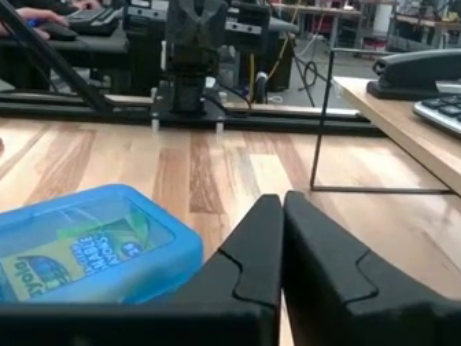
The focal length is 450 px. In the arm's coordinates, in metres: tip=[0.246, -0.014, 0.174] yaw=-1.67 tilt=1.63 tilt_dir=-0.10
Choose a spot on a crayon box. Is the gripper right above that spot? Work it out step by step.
Crayon box: at (67, 262)
Where the gripper would land: below the image
Error right in the image ≈ -0.118 m
Error up in the image ≈ 0.167 m
Image right, in the arm's axes = (cos(yaw), sin(yaw)) = (cos(-1.67), sin(-1.67)) = (-0.099, -0.995)
Image up, in the arm's axes = (-sin(yaw), cos(yaw)) = (0.995, -0.099)
Move = error right × image right + error up × image up = -0.118 × (-0.099, -0.995) + 0.167 × (0.995, -0.099) = (0.178, 0.101) m
Goal = tip + move = (0.246, -0.014) + (0.178, 0.101) = (0.424, 0.087) m
Length of the move = √(0.178² + 0.101²) = 0.205 m
Lined up (within 0.02 m)? 0.205 ≥ 0.02, so no
